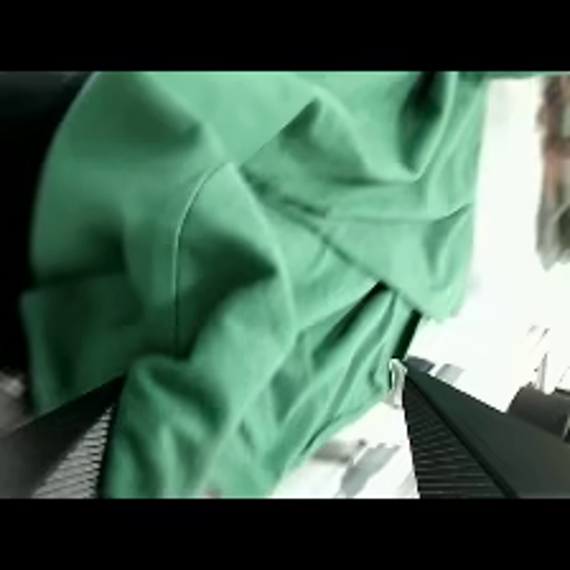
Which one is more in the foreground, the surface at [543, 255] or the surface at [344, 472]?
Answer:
I'd say the surface at [344, 472].
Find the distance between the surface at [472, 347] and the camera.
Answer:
Approximately 69.6 cm.
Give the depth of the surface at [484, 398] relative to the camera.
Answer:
Close to 75.0 cm.
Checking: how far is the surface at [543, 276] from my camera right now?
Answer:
Close to 85.3 cm.
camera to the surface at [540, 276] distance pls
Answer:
84.6 cm from the camera.
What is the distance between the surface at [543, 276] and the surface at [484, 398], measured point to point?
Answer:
Estimated: 22.0 cm.
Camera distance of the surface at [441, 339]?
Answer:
62.4 cm.
